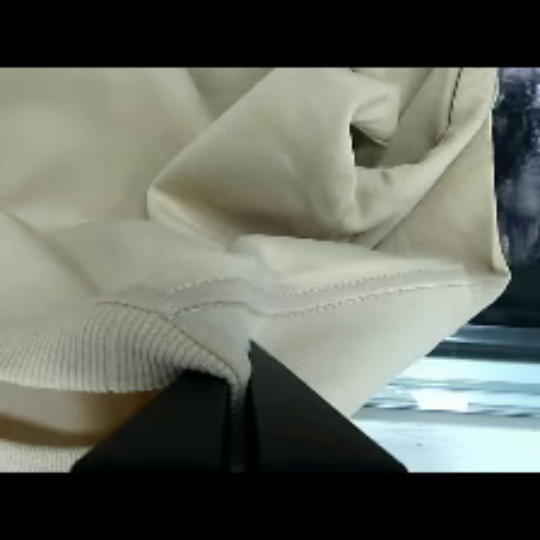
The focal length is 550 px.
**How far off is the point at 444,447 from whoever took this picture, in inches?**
15.0 inches from the camera.

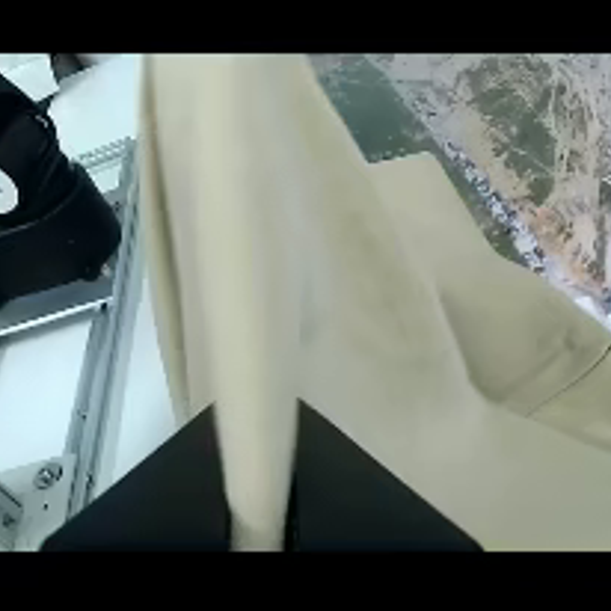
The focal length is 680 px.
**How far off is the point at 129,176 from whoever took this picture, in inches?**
31.1 inches from the camera.

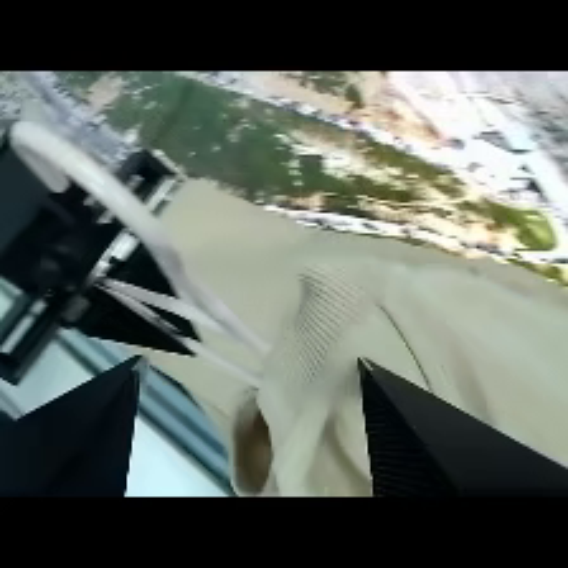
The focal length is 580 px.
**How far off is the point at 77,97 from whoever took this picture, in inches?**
26.5 inches from the camera.

